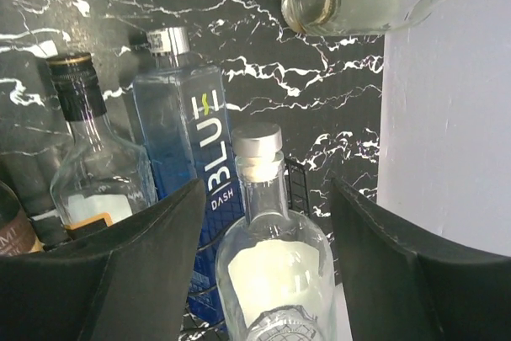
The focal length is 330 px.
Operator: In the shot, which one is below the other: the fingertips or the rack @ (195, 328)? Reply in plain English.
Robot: The rack @ (195, 328) appears below the fingertips in the shot.
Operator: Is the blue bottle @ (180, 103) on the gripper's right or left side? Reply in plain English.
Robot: With the gripper as reference, the blue bottle @ (180, 103) sits to the left.
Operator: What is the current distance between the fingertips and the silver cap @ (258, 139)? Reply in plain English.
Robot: The distance from the fingertips to the silver cap @ (258, 139) is 0.062 metres.
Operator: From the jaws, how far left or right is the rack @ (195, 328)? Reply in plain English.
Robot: The sideways correction needed to align the end effector with the rack @ (195, 328) is 0.078 metres left.
